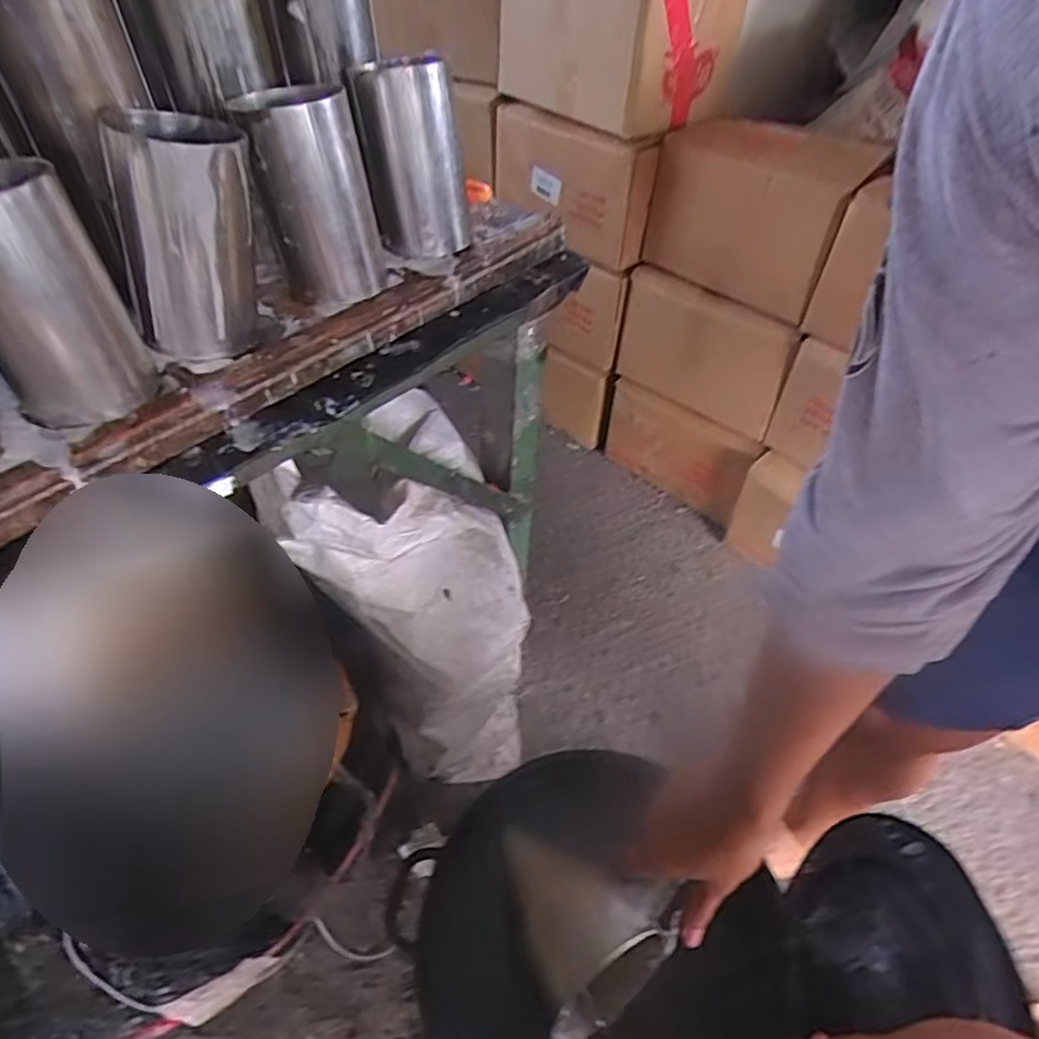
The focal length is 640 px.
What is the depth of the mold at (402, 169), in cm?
49.8
